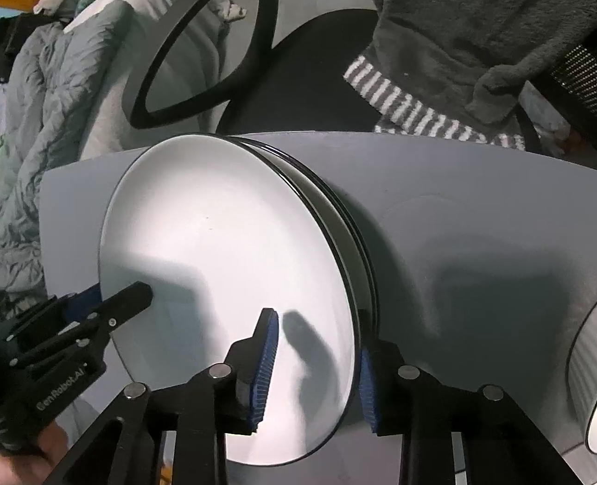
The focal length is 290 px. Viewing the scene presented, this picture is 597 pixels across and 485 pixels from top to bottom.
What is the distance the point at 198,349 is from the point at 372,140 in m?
0.156

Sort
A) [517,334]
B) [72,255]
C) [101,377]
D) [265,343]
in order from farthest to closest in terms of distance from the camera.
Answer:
[101,377]
[72,255]
[517,334]
[265,343]

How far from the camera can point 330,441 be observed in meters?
0.174

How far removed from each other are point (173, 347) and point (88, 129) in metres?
0.714

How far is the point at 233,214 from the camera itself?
14.0 centimetres

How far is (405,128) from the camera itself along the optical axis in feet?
1.001

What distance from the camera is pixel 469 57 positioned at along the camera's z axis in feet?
0.733

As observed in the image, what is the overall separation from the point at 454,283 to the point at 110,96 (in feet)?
2.653

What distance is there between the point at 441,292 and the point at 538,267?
0.192ft

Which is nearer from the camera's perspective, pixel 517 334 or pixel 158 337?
pixel 517 334

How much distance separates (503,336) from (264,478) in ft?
0.815

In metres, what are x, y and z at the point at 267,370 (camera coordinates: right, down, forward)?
(-0.011, 0.045, 0.093)

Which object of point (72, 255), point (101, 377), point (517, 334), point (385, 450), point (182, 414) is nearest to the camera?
point (182, 414)

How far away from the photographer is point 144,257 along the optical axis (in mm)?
162

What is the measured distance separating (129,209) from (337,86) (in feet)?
0.986

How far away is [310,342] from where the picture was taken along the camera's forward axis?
0.130 metres

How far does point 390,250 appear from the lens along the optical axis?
139 millimetres

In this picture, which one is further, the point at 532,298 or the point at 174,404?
the point at 532,298

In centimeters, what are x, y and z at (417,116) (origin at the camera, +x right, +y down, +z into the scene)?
(13.8, -14.9, 29.2)

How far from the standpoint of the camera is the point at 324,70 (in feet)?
1.092

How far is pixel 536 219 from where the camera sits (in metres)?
0.109

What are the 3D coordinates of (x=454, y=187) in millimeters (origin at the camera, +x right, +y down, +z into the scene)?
(76, -28, 123)

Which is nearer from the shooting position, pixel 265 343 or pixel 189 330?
pixel 265 343
